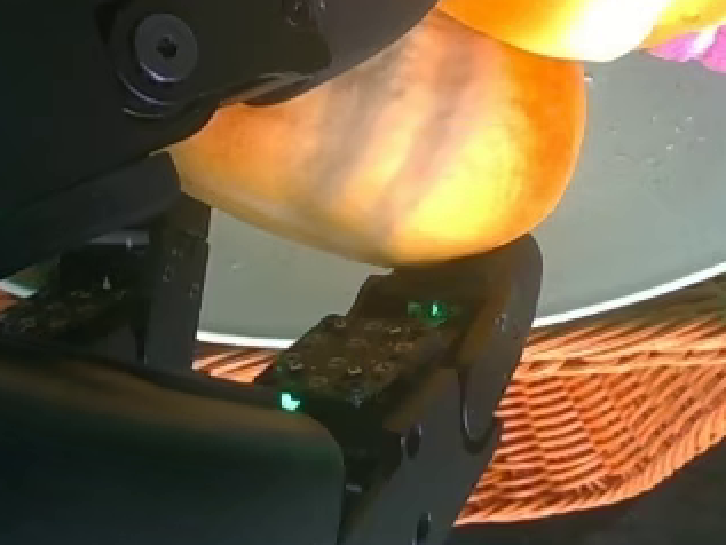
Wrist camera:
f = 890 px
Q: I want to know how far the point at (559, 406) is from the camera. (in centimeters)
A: 39.4 centimeters.
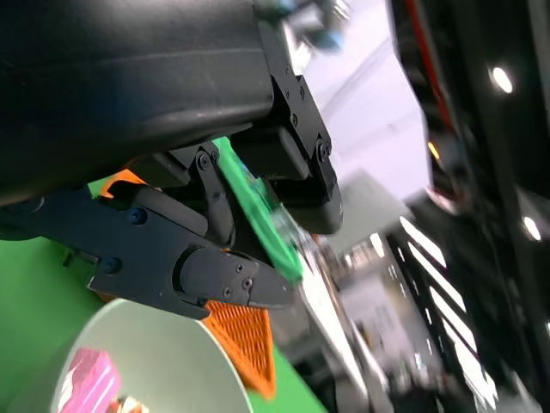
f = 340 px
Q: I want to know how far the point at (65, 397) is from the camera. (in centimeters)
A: 19.8 centimeters.
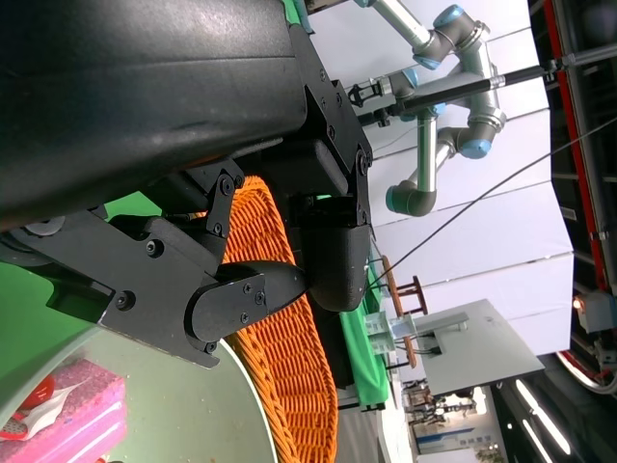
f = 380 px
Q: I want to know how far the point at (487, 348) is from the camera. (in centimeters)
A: 129.6 centimeters.
